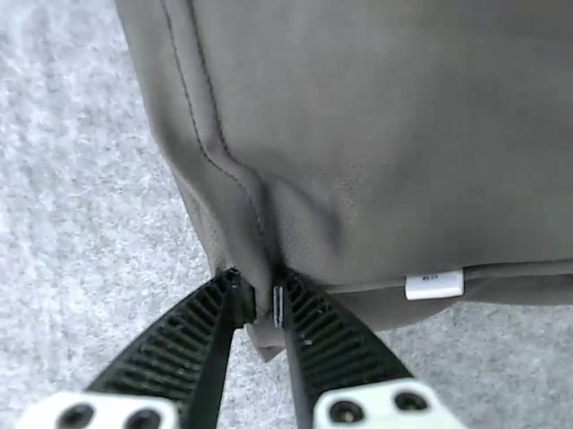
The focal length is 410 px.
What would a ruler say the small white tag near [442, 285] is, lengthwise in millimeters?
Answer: Approximately 17 millimeters.
